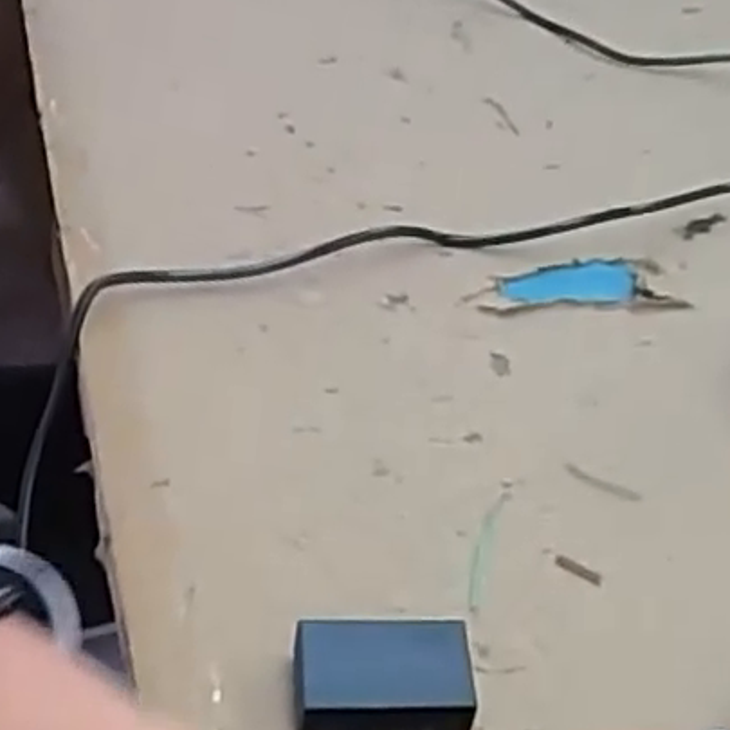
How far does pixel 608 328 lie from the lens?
1.560ft

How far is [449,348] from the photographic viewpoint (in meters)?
0.458

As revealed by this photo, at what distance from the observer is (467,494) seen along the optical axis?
395 millimetres

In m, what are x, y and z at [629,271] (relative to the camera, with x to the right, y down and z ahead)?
(0.119, -0.041, 0.511)

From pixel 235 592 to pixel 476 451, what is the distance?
4.24 inches

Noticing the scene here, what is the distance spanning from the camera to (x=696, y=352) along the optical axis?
0.464 metres

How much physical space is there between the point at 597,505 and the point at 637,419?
0.162 ft

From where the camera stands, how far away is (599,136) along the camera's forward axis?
603 millimetres

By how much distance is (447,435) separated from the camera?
418 millimetres

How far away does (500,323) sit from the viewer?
473 mm

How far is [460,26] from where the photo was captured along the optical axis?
71.3 cm

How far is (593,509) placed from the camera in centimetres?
39.4

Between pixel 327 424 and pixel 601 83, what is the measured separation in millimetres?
347

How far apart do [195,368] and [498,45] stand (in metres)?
0.361

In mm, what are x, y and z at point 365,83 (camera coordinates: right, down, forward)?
(1, -153, 637)

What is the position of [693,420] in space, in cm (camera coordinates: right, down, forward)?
(12.4, 2.2, 43.1)

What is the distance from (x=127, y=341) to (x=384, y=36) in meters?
0.320
